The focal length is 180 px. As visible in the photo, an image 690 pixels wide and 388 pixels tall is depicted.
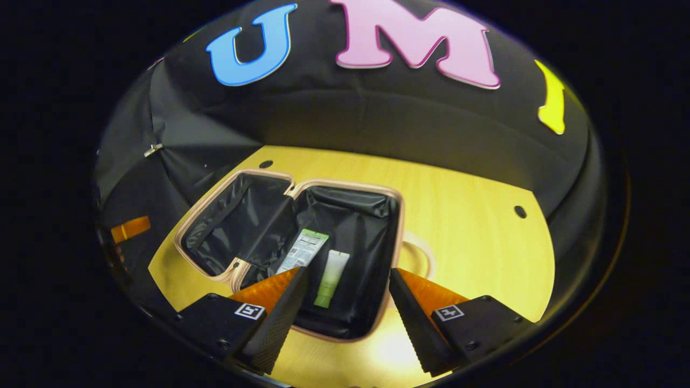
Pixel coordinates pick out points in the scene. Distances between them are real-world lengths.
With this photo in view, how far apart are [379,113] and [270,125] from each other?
14.22 inches

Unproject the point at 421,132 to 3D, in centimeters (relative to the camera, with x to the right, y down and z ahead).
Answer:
(19.6, -19.5, 39.0)

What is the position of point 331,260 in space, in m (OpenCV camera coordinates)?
(-0.026, 0.127, 0.293)

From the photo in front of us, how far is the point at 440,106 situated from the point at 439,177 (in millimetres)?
247

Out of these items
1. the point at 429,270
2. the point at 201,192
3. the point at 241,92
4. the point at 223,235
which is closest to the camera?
the point at 429,270

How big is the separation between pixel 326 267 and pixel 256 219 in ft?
0.55

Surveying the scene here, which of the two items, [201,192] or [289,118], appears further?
[201,192]

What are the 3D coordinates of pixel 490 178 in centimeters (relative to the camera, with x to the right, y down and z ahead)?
(48.2, -7.9, 42.3)

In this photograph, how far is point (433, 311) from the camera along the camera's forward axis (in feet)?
0.22

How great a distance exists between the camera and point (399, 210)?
302 millimetres

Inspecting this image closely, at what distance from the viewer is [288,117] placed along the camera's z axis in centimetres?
46.0

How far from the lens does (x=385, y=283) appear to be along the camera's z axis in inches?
8.04

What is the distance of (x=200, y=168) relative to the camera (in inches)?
21.35

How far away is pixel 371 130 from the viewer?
0.43 metres

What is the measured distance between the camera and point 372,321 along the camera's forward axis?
167mm

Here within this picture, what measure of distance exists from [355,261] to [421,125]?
15.18 inches

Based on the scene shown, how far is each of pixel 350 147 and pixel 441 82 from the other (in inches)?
14.06

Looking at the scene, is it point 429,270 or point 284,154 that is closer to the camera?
point 429,270

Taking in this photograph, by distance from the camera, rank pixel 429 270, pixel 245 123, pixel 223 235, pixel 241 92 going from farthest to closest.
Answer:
pixel 245 123, pixel 241 92, pixel 223 235, pixel 429 270

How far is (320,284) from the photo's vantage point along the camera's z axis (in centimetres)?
25.5

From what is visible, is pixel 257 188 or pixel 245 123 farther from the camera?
pixel 245 123

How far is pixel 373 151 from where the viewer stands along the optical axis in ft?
1.68

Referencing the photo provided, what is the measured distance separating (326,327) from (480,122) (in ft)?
1.88
